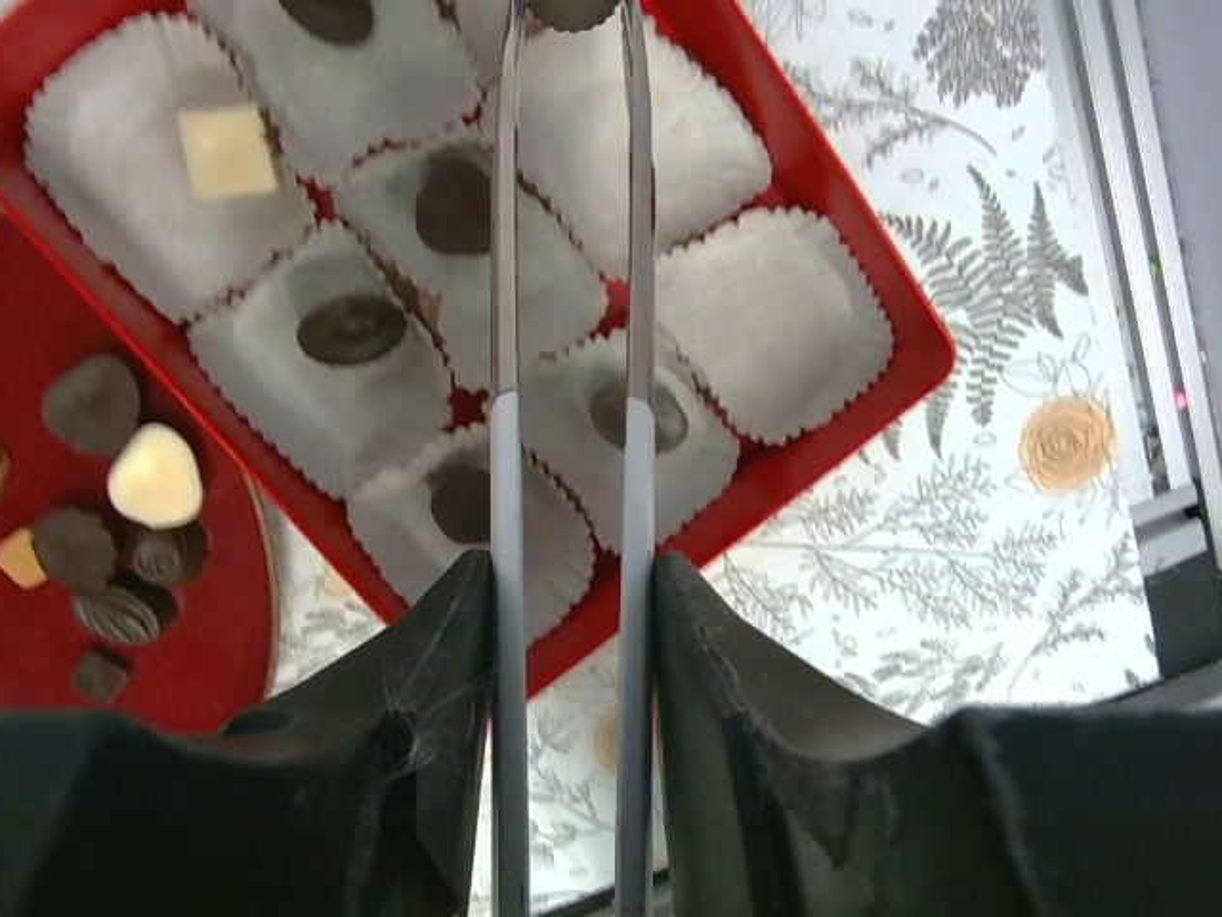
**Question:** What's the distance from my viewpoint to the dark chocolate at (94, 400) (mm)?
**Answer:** 278

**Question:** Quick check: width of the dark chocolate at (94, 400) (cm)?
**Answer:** 3.3

